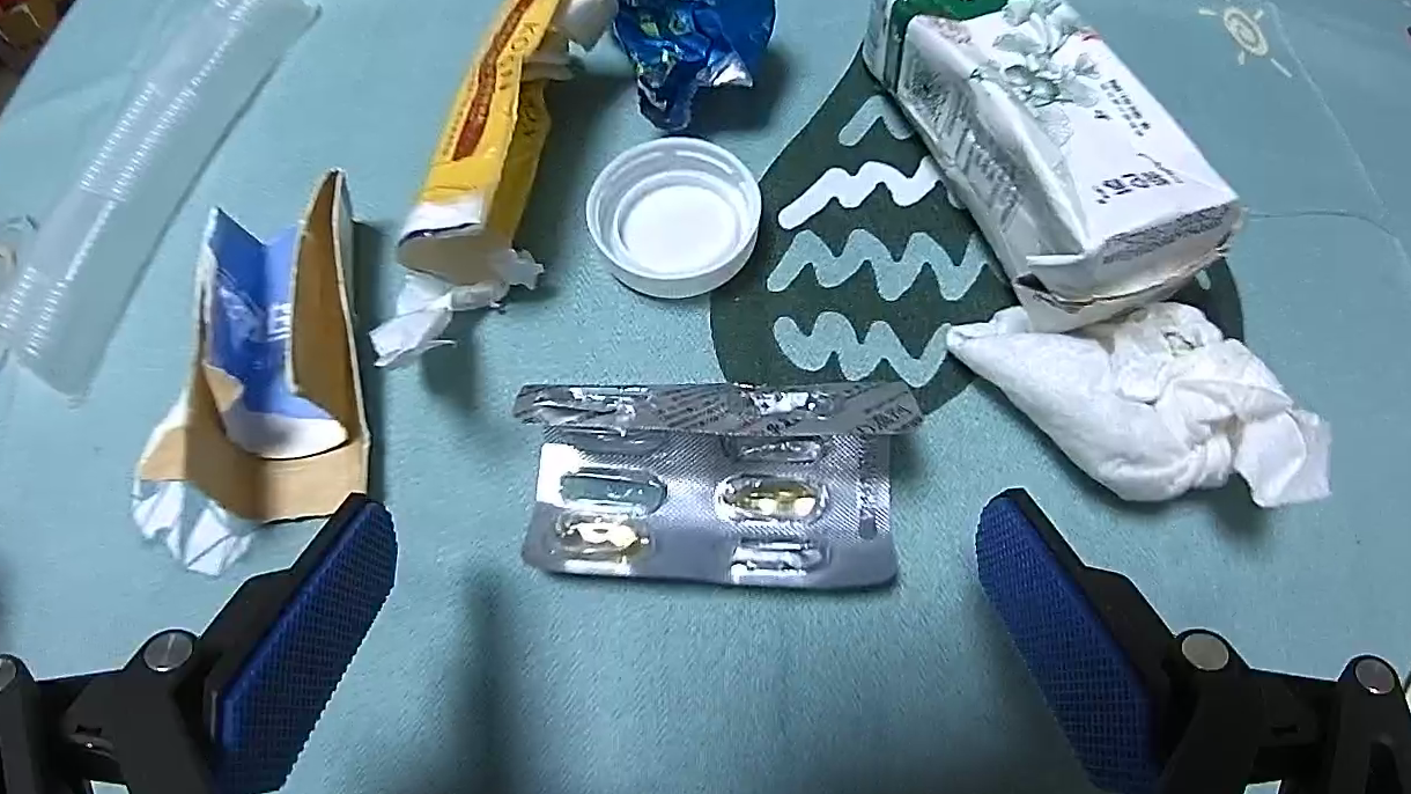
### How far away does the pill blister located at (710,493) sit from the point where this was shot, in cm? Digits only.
14.2

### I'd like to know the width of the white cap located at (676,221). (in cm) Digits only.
4.1

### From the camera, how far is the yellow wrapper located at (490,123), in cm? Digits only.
15.1

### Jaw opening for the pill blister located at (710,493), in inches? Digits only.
1.6

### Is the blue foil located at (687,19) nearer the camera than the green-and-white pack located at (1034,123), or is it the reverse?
green-and-white pack

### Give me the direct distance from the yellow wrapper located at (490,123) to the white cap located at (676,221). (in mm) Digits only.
50

